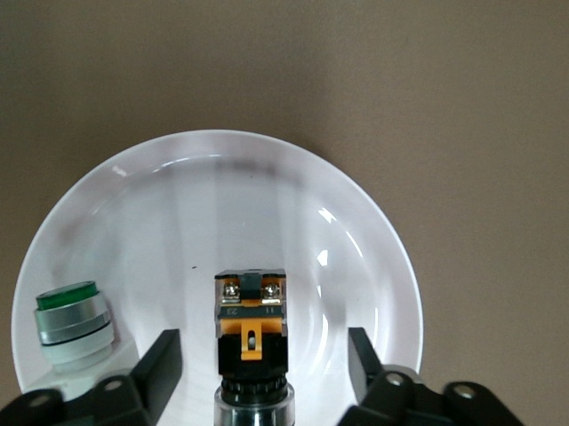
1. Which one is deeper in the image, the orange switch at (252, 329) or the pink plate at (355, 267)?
That's the pink plate.
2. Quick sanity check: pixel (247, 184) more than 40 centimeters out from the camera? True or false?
False
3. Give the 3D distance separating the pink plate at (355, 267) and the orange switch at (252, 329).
~5.7 centimeters
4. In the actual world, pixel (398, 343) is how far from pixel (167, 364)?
Estimated: 10.4 centimeters.
